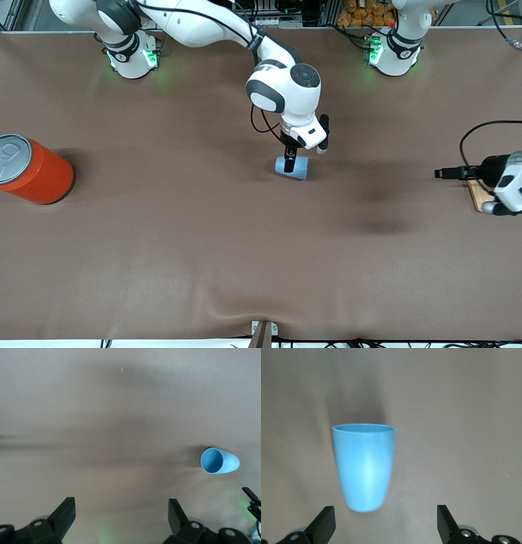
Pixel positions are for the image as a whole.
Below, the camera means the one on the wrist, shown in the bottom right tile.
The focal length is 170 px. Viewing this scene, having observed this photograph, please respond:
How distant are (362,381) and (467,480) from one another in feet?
0.74

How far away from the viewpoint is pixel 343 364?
23.5 centimetres

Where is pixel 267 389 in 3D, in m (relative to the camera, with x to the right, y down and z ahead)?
(-0.162, -0.074, 0.230)

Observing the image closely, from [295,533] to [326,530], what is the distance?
1.08 inches

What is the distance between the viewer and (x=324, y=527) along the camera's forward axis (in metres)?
0.13

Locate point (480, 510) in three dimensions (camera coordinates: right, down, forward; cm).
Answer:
(15.6, 11.3, 29.8)

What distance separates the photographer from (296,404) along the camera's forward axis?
0.777ft

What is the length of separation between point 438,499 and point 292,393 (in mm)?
267

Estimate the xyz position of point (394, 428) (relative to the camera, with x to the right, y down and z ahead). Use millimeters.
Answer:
(5, -26, 254)

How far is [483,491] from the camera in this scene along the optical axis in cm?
29.2

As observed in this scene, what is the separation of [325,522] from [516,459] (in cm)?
31.0

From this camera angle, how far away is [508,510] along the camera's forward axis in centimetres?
30.6

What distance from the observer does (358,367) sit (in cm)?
23.8

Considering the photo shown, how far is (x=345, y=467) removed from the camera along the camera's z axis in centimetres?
21.5

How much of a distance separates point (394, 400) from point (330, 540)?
234mm

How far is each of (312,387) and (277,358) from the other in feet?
0.17

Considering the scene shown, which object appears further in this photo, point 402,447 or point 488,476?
point 488,476

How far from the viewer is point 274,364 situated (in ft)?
0.74

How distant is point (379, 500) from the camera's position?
24.7 centimetres

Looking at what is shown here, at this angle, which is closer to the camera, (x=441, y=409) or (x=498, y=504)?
(x=441, y=409)
